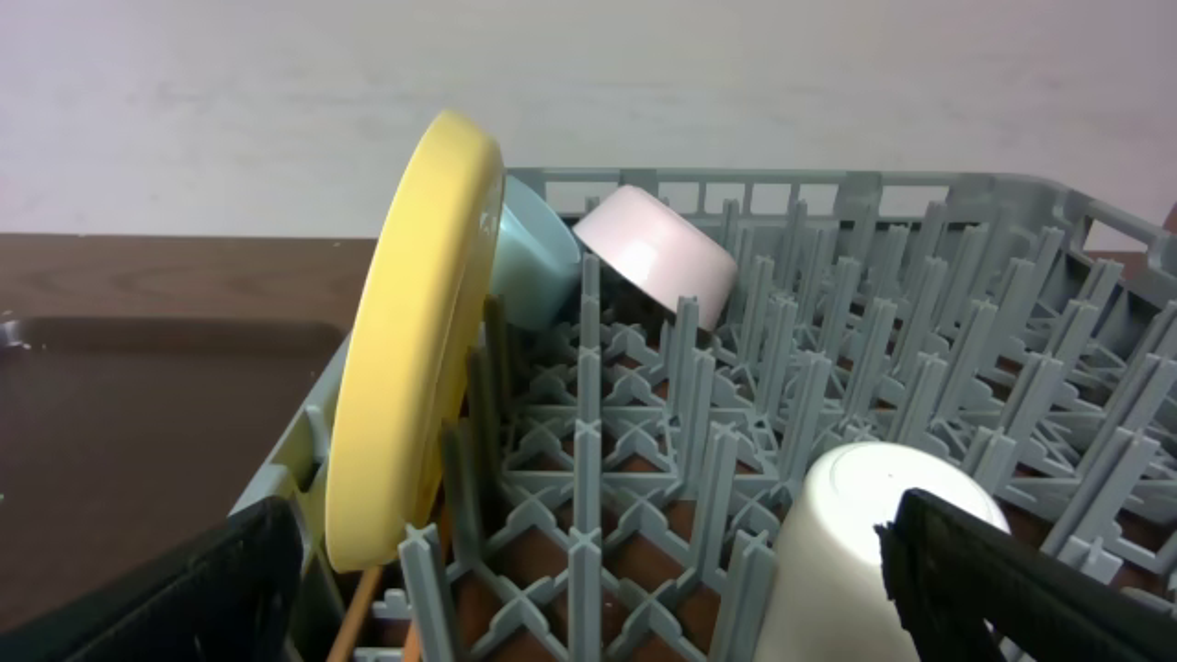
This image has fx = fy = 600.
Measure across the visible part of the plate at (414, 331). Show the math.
Real span ~ 15.2 cm
Opposite edges: (356, 569), (466, 120)
Span in the image = sqrt((466 - 356)**2 + (569 - 120)**2) = 462 px
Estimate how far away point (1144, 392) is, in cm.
28.1
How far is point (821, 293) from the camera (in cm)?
49.5
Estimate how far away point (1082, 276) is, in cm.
44.9
